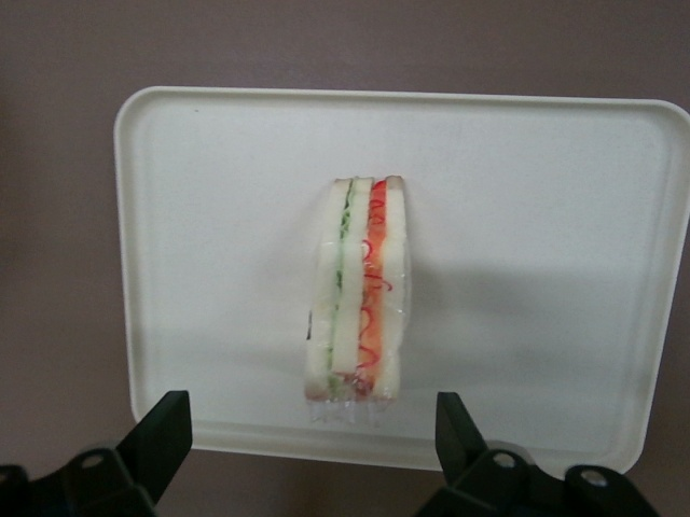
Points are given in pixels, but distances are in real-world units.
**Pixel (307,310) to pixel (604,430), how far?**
About 0.234 m.

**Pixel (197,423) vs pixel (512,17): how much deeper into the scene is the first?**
Estimated 0.072 m.

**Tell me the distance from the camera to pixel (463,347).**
About 0.300 m from the camera.

